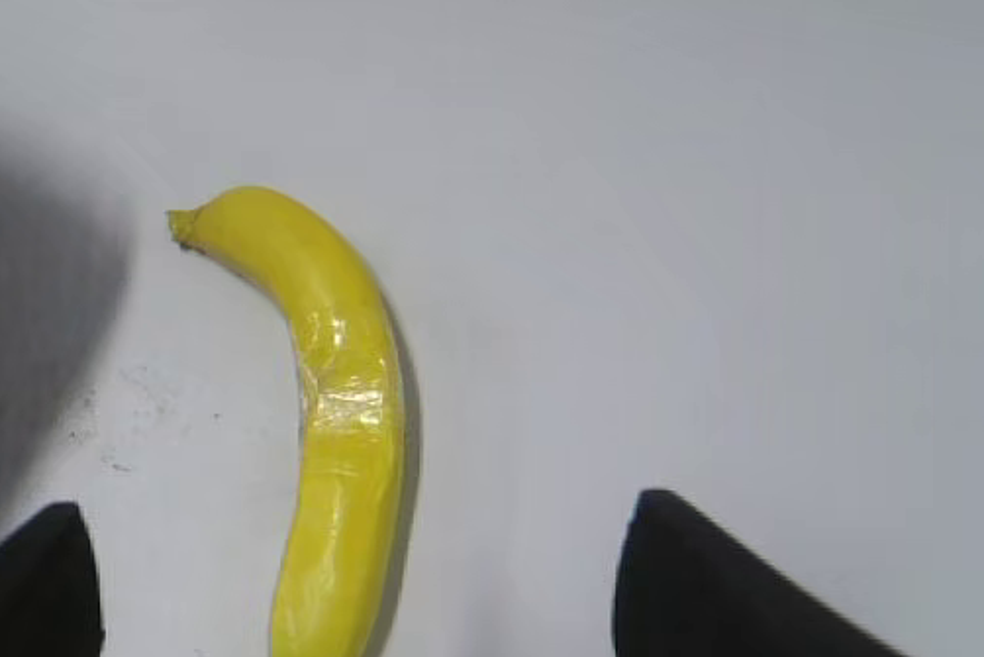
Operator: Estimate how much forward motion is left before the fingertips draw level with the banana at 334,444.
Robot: 16.0 centimeters from the fingertips.
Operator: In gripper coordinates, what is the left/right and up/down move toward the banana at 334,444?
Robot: Go 0.6 centimeters left and 6.7 centimeters down.
